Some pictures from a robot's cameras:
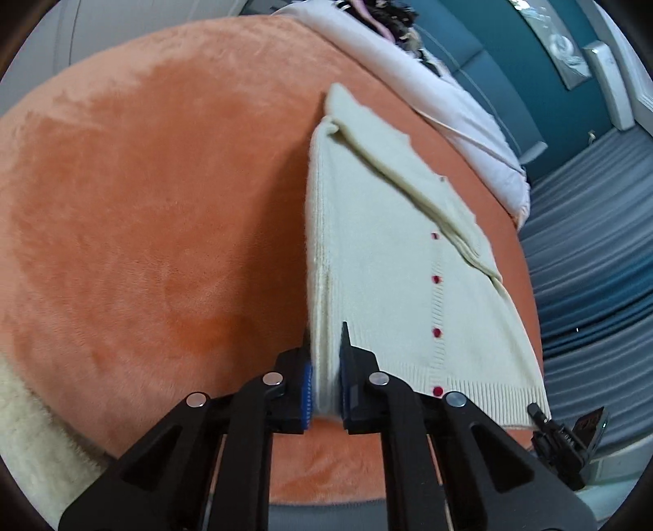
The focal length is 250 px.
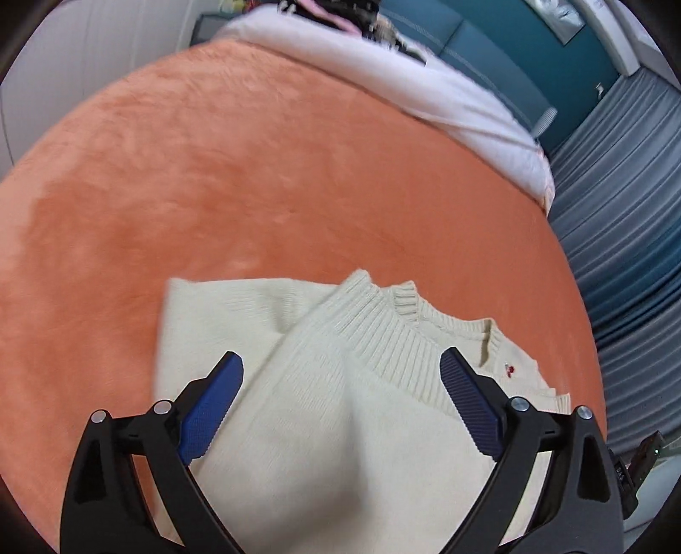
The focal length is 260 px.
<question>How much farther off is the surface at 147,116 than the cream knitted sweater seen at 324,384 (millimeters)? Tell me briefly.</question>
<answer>Around 45 mm deeper.</answer>
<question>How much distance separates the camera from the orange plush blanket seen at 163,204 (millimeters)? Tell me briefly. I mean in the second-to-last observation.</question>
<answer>Approximately 152 mm.</answer>
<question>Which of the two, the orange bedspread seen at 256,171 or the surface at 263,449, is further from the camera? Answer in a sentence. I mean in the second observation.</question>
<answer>The orange bedspread seen at 256,171 sits farther back.</answer>
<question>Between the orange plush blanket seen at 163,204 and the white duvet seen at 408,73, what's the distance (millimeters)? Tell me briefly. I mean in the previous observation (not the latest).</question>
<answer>Close to 912 mm.</answer>
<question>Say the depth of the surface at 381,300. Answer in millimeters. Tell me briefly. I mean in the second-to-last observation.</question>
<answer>Depth: 235 mm.</answer>
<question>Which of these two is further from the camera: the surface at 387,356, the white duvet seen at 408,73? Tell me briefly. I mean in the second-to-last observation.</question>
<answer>The white duvet seen at 408,73, by depth.</answer>
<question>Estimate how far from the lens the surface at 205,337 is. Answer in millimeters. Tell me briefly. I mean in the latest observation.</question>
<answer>About 156 mm.</answer>
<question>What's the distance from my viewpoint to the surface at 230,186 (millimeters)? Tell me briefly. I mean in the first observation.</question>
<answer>Maybe 196 mm.</answer>
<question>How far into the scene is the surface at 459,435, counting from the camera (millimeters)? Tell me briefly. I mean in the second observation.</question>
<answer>About 194 mm.</answer>
